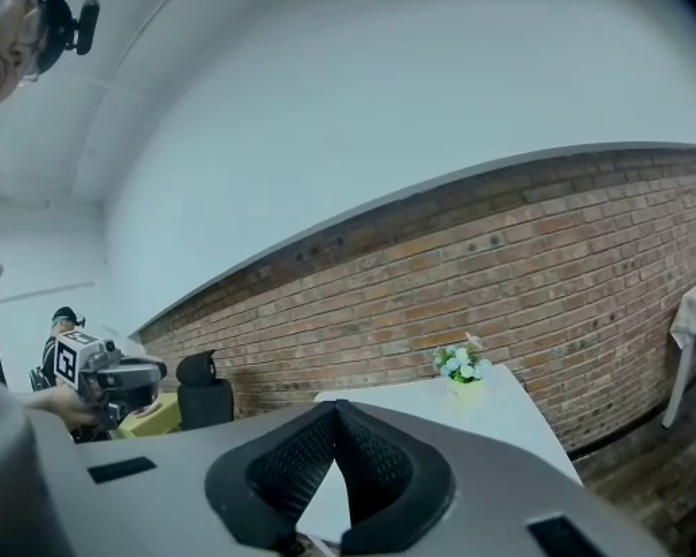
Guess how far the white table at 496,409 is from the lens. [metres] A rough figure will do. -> About 0.44m.
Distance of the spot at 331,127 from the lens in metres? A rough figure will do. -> About 0.63m.
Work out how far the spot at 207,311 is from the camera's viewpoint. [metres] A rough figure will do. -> About 1.09m.
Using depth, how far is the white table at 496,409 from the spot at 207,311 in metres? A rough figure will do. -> About 1.47m.
